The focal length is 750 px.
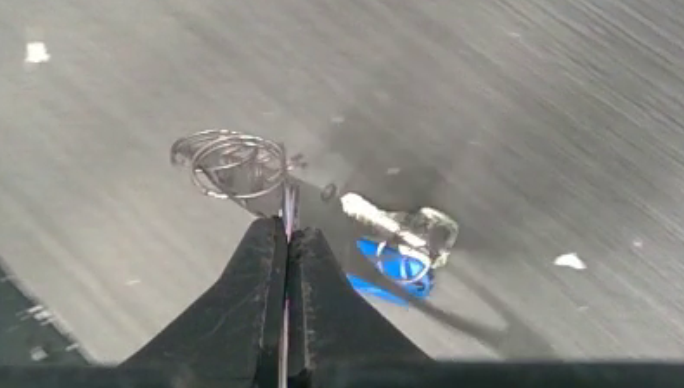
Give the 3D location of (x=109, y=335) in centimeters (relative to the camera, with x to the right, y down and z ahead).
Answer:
(-11.7, 7.0, 37.4)

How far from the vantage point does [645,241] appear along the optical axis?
311mm

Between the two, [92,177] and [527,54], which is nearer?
[527,54]

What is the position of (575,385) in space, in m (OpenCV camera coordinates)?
(0.011, 0.009, 0.036)

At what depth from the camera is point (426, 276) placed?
0.333m

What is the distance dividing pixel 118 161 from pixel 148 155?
0.017 meters

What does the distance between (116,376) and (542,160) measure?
0.301 metres

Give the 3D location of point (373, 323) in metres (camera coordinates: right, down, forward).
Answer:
(0.004, 0.016, 0.095)

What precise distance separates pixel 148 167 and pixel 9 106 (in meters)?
0.088

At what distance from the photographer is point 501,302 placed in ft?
1.069

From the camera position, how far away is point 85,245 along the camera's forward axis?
37.6cm

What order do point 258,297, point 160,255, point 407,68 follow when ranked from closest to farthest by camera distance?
point 258,297, point 407,68, point 160,255

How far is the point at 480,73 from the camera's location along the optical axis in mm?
324

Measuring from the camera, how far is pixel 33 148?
38.1 cm

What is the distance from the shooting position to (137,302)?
36.9cm

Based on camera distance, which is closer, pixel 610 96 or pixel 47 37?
pixel 610 96

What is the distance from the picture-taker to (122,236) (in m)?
0.370

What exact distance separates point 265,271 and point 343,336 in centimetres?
2.9

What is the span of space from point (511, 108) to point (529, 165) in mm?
25

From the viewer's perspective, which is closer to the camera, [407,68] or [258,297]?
[258,297]

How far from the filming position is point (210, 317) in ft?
0.316

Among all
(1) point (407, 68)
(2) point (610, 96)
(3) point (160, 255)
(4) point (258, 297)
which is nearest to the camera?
(4) point (258, 297)

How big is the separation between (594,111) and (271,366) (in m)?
0.261
